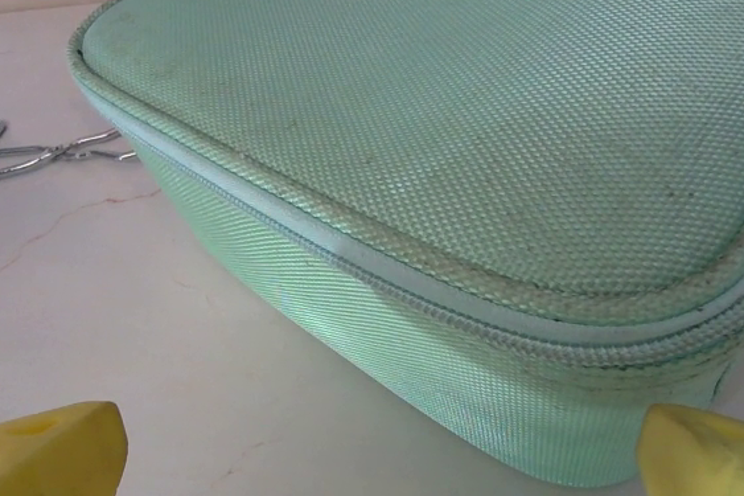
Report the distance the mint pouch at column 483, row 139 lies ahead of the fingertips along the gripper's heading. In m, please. approx. 0.041 m
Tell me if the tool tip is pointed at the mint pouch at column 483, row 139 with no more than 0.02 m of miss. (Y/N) N
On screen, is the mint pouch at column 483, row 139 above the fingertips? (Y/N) Y
